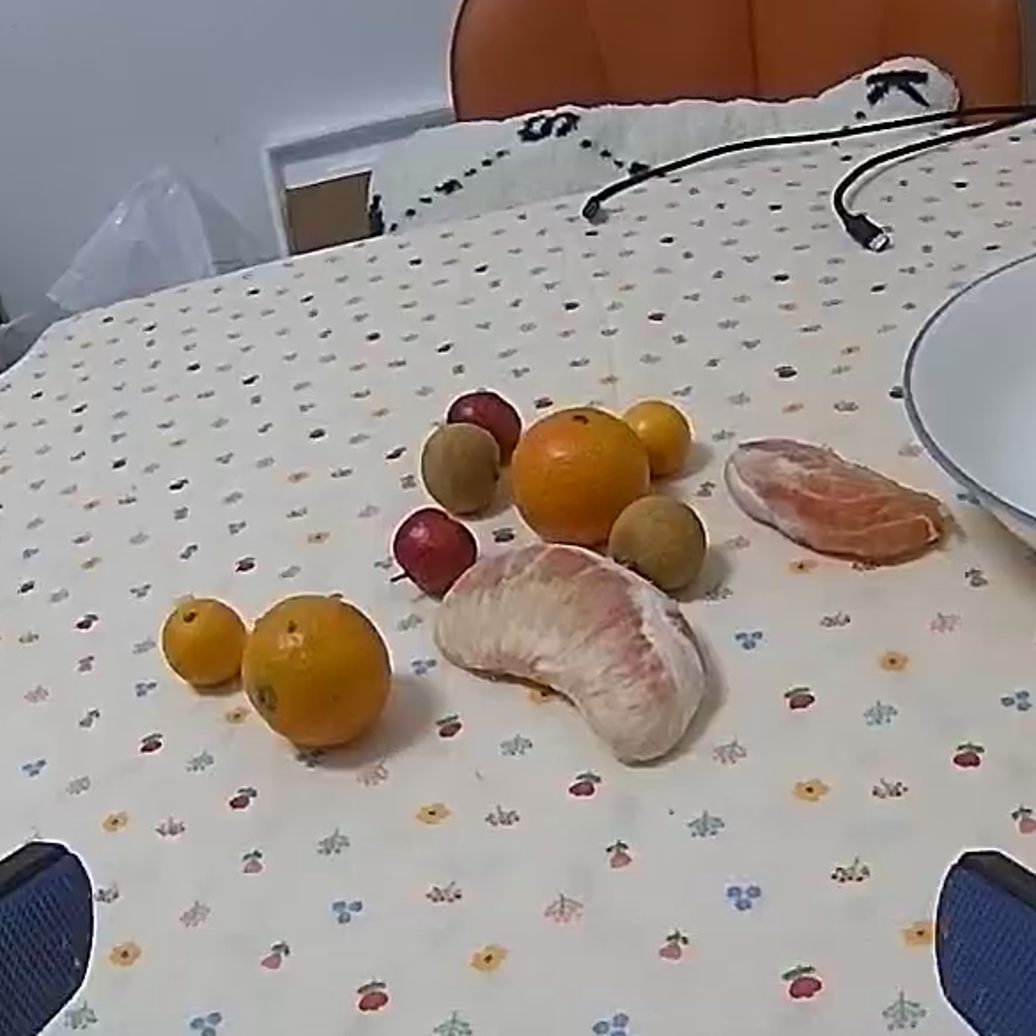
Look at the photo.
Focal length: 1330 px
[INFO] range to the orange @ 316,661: 12.8 inches.
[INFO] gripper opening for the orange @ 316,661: 1.4 inches.
